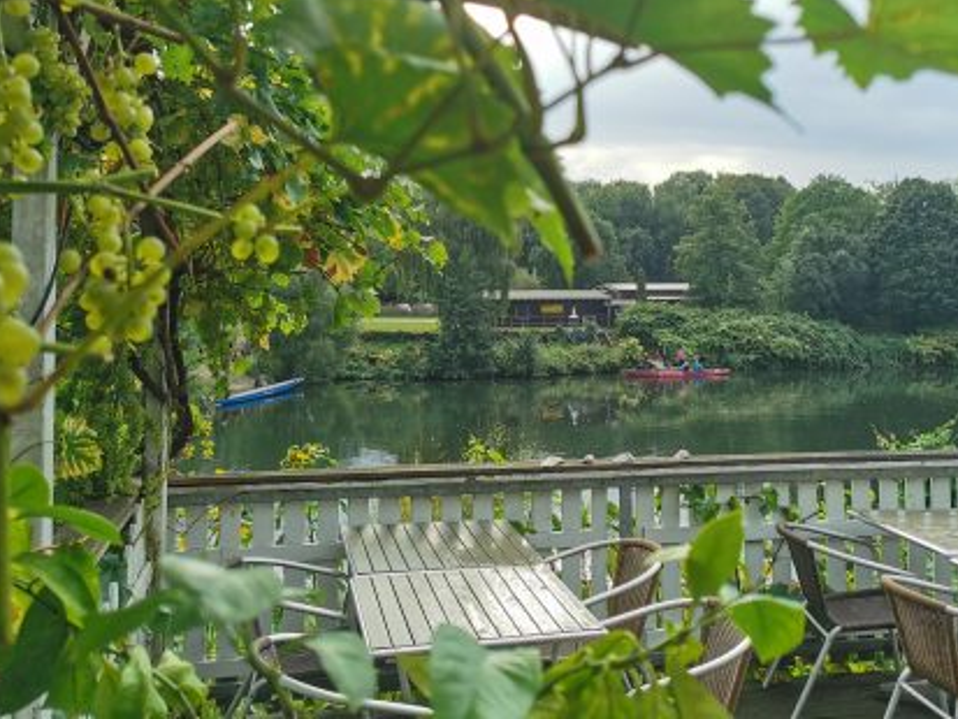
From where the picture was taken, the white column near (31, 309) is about 454.1 cm away.
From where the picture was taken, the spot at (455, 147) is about 387.4 cm away.
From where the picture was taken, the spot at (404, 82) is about 387.6 cm away.
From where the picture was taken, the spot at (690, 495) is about 607.1 cm away.
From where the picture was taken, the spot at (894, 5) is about 387.9 cm away.
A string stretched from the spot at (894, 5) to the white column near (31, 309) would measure 244.9 cm.
